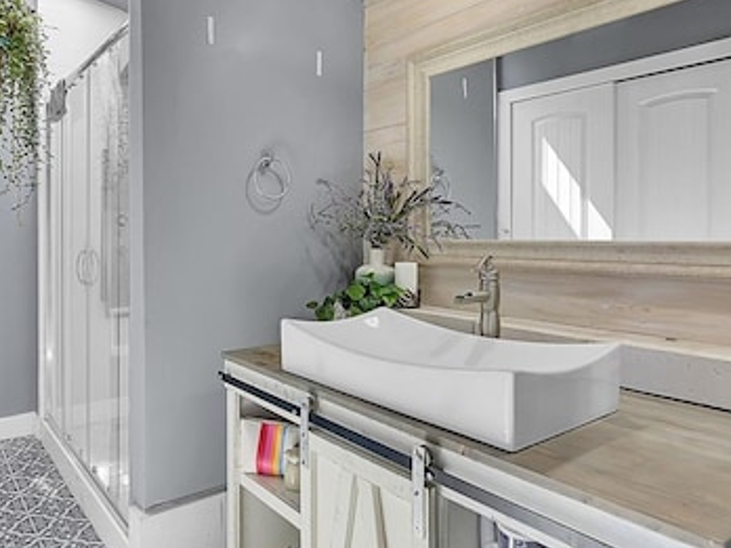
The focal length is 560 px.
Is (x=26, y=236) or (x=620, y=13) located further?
(x=26, y=236)

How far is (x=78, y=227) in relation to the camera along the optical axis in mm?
2345

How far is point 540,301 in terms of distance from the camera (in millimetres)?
1751

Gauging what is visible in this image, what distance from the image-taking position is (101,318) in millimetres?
2113

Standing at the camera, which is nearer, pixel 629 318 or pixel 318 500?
pixel 318 500

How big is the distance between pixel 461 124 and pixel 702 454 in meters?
1.16

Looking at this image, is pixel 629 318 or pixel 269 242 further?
pixel 269 242

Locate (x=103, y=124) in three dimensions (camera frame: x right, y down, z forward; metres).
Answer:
(-1.05, -0.60, 2.06)

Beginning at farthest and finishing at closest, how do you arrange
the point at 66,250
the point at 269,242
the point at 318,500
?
the point at 66,250 → the point at 269,242 → the point at 318,500

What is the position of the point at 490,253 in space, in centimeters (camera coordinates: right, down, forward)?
(36, -7, 183)

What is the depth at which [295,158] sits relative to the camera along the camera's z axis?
6.53ft

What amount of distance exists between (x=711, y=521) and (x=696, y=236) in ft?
2.60

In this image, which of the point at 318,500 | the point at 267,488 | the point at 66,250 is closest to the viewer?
the point at 318,500

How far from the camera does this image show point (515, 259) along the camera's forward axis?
1765mm

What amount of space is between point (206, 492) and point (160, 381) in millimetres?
434

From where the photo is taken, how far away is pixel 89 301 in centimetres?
224

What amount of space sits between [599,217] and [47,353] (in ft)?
8.88

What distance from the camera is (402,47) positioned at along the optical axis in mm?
2036

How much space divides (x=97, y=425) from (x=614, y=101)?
2120 millimetres

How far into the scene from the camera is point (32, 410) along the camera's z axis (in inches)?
117

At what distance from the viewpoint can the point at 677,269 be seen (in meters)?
1.47

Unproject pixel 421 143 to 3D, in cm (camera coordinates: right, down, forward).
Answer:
(17, -46, 199)

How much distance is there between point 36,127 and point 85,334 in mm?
1143
